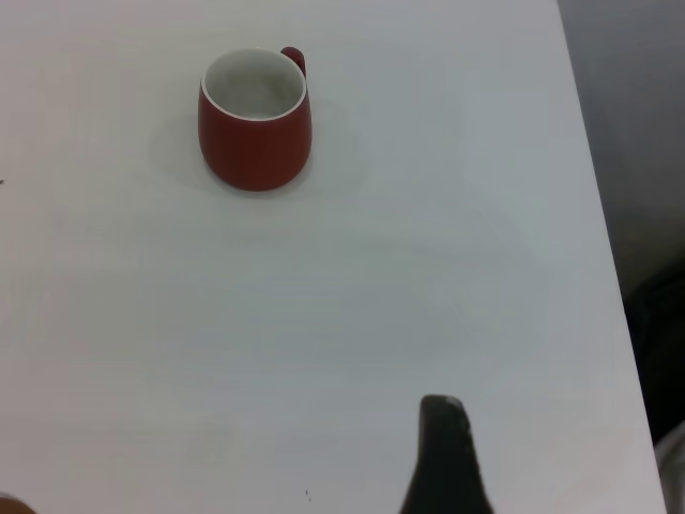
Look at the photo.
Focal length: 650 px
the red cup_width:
0.091 m
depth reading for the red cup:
0.490 m
